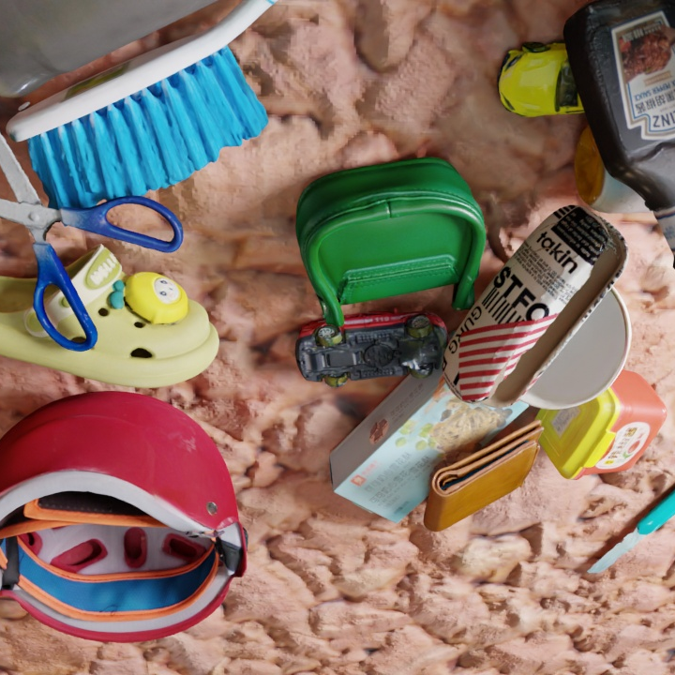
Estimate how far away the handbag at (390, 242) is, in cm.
61.9
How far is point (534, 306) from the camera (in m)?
0.593
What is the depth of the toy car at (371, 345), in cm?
67.9
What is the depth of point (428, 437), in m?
0.709
